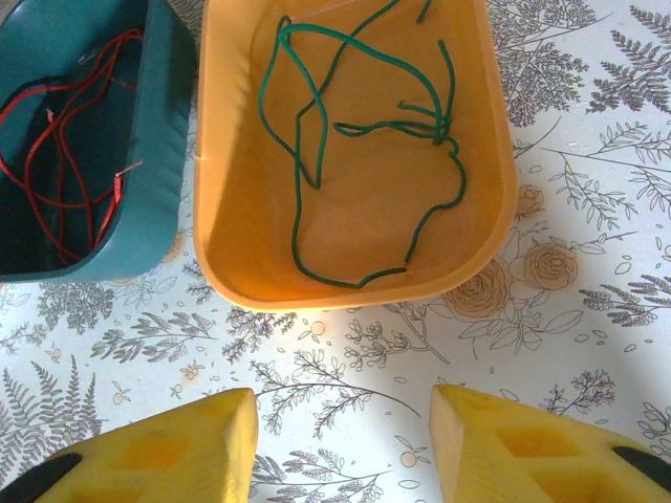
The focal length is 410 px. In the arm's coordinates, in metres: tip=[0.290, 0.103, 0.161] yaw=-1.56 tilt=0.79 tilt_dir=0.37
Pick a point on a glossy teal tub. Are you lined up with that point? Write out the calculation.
Glossy teal tub: at (52, 39)
Going straight down, the gripper lands at: (429, 385)
Error right in the picture ≈ -0.295 m
Error up in the picture ≈ 0.289 m
Picture right, in the arm's axes = (cos(yaw), sin(yaw)) = (cos(-1.56), sin(-1.56)) = (0.011, -1.000)
Picture up, in the arm's axes = (-sin(yaw), cos(yaw)) = (1.000, 0.011)
Move = error right · picture right + error up · picture up = -0.295 · (0.011, -1.000) + 0.289 · (1.000, 0.011) = (0.286, 0.298) m
New position = tip + move = (0.290, 0.103) + (0.286, 0.298) = (0.576, 0.401) m
Distance to move = √(0.286² + 0.298²) = 0.413 m
Lined up (within 0.02 m)? 0.413 ≥ 0.02, so no
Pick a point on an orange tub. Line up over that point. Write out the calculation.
Orange tub: at (385, 177)
Going straight down, the gripper lands at: (429, 385)
Error right in the picture ≈ -0.018 m
Error up in the picture ≈ 0.126 m
Picture right, in the arm's axes = (cos(yaw), sin(yaw)) = (cos(-1.56), sin(-1.56)) = (0.011, -1.000)
Picture up, in the arm's axes = (-sin(yaw), cos(yaw)) = (1.000, 0.011)
Move = error right · picture right + error up · picture up = -0.018 · (0.011, -1.000) + 0.126 · (1.000, 0.011) = (0.126, 0.019) m
New position = tip + move = (0.290, 0.103) + (0.126, 0.019) = (0.416, 0.122) m
Distance to move = √(0.126² + 0.019²) = 0.127 m
Lined up to begin with (within 0.02 m)? 0.127 ≥ 0.02, so no
